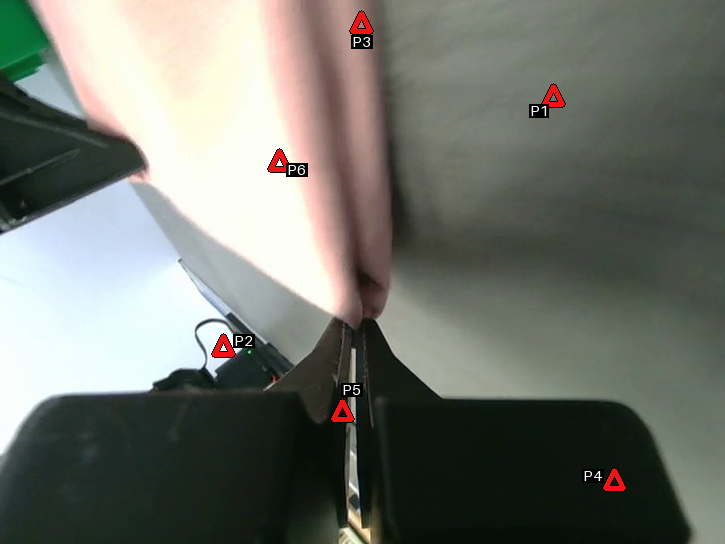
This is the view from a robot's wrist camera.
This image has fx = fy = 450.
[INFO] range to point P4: 31 millimetres.
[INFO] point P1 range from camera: 70 millimetres.
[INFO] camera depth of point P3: 90 millimetres.
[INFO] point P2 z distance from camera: 916 millimetres.
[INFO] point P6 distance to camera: 120 millimetres.
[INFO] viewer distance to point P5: 69 millimetres.
